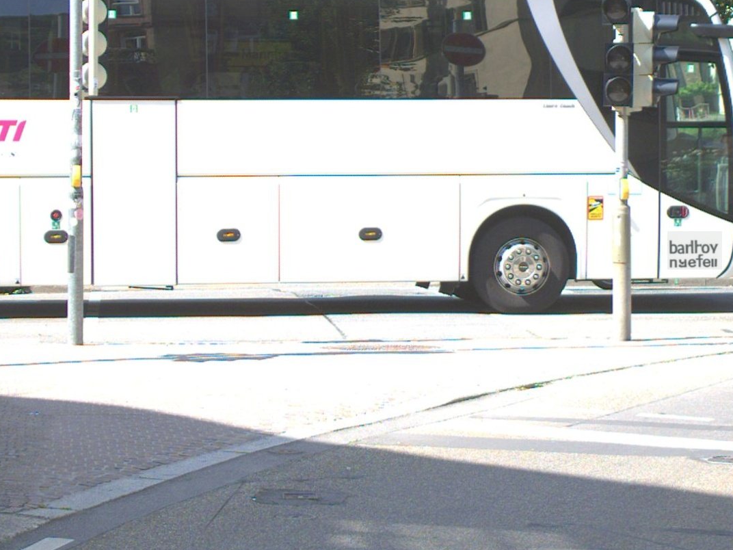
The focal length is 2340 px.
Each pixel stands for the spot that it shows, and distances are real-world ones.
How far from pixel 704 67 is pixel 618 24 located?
4.53 m

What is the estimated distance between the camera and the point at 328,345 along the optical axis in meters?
21.1

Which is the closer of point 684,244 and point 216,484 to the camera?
point 216,484

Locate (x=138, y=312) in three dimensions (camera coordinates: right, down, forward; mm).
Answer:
(-2410, 394, 24743)

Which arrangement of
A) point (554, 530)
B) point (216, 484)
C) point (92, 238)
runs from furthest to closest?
point (92, 238), point (216, 484), point (554, 530)

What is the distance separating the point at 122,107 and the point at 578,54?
479 centimetres

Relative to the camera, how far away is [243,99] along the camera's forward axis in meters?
24.0

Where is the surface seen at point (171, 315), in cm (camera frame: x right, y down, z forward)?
(-204, 42, 2445)

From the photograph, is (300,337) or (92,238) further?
(92,238)

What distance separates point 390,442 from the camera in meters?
14.1

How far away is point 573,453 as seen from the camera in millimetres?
13785

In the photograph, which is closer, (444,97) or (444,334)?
(444,334)

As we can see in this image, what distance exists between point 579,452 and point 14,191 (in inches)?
438

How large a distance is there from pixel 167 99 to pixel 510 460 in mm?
11247

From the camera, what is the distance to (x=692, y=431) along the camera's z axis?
49.6 ft

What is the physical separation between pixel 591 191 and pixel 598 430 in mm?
9800

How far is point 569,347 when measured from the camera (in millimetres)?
20268

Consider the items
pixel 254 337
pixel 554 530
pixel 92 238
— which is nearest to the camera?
pixel 554 530

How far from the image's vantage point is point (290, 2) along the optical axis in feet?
79.6

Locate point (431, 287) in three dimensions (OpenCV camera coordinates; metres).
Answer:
(0.71, 0.14, 25.81)

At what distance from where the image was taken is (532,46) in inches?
962

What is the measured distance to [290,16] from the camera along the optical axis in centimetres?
2409

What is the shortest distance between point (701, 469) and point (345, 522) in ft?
9.59
